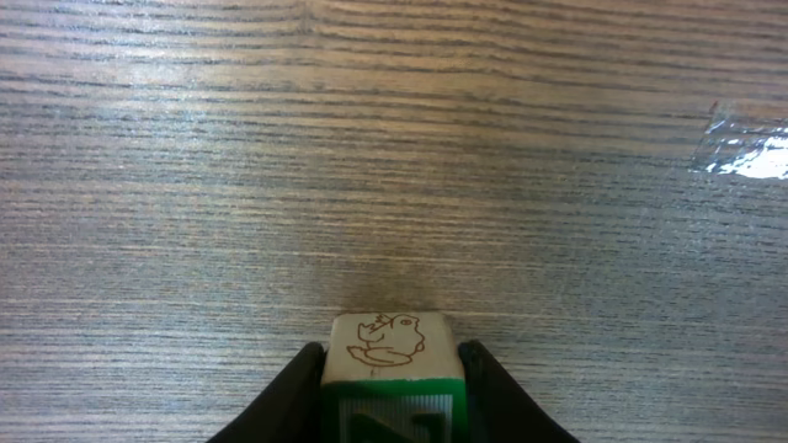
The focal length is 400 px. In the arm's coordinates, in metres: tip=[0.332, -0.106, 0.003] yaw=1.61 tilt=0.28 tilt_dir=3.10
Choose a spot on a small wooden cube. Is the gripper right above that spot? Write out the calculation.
Small wooden cube: at (392, 355)
Going straight down, the gripper lands at: (391, 363)
Gap right in the image ≈ 0.000 m
Gap up in the image ≈ 0.007 m
Image right, in the arm's axes = (cos(yaw), sin(yaw)) = (cos(1.61), sin(1.61)) = (-0.039, 0.999)
Image up, in the arm's axes = (-sin(yaw), cos(yaw)) = (-0.999, -0.039)
Move = gap right × image right + gap up × image up = 0.000 × (-0.039, 0.999) + 0.007 × (-0.999, -0.039) = (-0.007, 0.000) m
Goal = tip + move = (0.332, -0.106) + (-0.007, 0.000) = (0.325, -0.106) m
Distance to move = √((-0.007)² + 0.000²) = 0.007 m
Lined up (within 0.02 m)? 0.007 < 0.02, so yes
